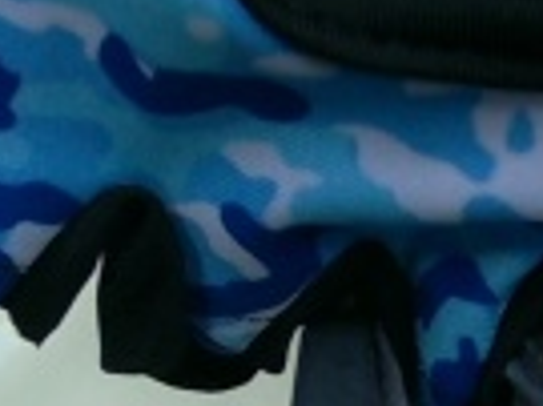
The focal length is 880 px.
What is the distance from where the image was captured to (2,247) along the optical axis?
0.108 m

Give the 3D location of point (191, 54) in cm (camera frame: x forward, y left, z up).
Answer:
(9.4, 0.8, 1.5)

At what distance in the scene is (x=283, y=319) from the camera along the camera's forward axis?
0.325 ft

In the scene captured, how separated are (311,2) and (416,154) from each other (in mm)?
20

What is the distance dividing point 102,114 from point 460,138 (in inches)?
1.57

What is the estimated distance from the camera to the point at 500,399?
0.292ft

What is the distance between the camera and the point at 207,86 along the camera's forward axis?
0.320 feet

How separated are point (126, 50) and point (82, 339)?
0.679 feet

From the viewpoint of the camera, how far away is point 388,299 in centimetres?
9.4

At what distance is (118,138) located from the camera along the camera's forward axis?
10.2 cm

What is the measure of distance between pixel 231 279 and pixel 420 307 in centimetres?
2.1

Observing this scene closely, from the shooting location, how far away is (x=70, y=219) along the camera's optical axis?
4.24 inches

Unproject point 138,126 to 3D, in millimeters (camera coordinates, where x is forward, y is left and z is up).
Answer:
(102, 14, 8)

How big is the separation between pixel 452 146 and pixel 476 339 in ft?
0.068

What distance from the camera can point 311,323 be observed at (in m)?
0.097

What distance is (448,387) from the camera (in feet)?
0.301

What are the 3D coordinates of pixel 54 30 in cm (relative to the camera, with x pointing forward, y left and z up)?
(9.5, 2.2, 1.7)

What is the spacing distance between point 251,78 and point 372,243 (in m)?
0.021
